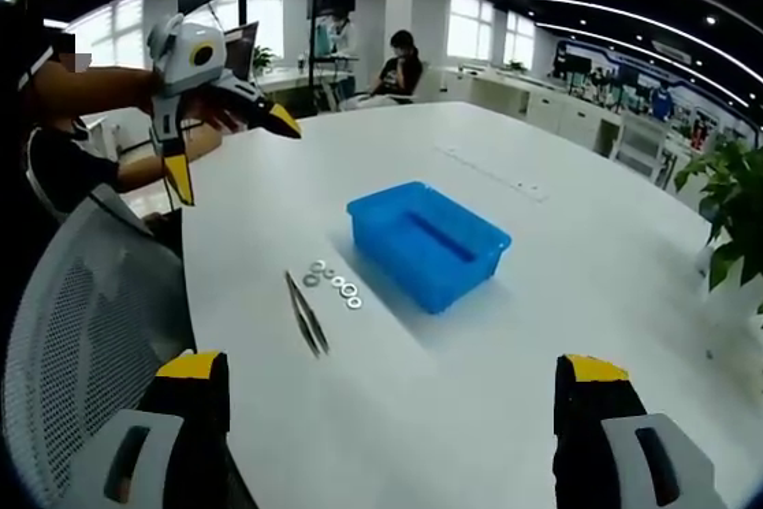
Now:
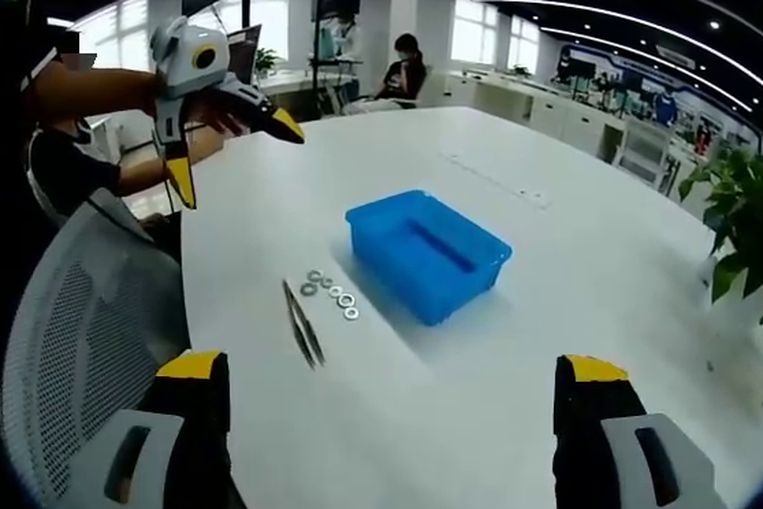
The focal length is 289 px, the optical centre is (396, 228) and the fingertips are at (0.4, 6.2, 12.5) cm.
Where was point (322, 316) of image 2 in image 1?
[325, 306]
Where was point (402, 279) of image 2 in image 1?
[404, 270]
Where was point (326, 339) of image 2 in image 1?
[329, 329]
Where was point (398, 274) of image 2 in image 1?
[400, 264]
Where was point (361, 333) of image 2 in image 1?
[365, 322]
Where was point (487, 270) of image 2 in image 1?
[487, 259]
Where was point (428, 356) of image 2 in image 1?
[430, 344]
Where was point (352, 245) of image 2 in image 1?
[353, 237]
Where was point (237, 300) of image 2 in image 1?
[239, 293]
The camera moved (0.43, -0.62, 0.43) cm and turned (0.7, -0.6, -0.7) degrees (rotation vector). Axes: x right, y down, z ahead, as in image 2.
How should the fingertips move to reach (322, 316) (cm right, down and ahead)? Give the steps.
Match in image 1: (325, 306)
Lens distortion: small
With the camera's turn undone = (325, 306) rotated by (-0.7, 0.6, 0.7) degrees = (327, 309)
Disparity in y = 309 − 316 = -7 px, too small to triangulate
Estimated depth ≈ 28.1 cm
Right of the camera ≈ -7.7 cm
Down from the camera ≈ 9.0 cm
From the fingertips = (right, down, depth) − fingertips = (-7.7, 9.0, 28.1) − (0.4, 6.2, 12.5) = (-8.1, 2.8, 15.6) cm
Between the fingers? no
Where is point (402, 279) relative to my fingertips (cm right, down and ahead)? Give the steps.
Match in image 1: (404, 270)
Lens distortion: small
With the camera's turn undone = (404, 270) rotated by (-0.7, 0.6, 0.7) degrees = (407, 274)
Disparity in x = 407 − 402 = 5 px, too small to triangulate
Estimated depth ≈ 28.8 cm
Right of the camera = (x − centre x) × depth ÷ focal length = (402 − 396) × 28.8 ÷ 289 = 0.6 cm
Down from the camera = (y − centre y) × depth ÷ focal length = (279 − 228) × 28.8 ÷ 289 = 5.1 cm
From the fingertips = (right, down, depth) − fingertips = (0.6, 5.1, 28.8) − (0.4, 6.2, 12.5) = (0.2, -1.1, 16.3) cm
Between the fingers? no
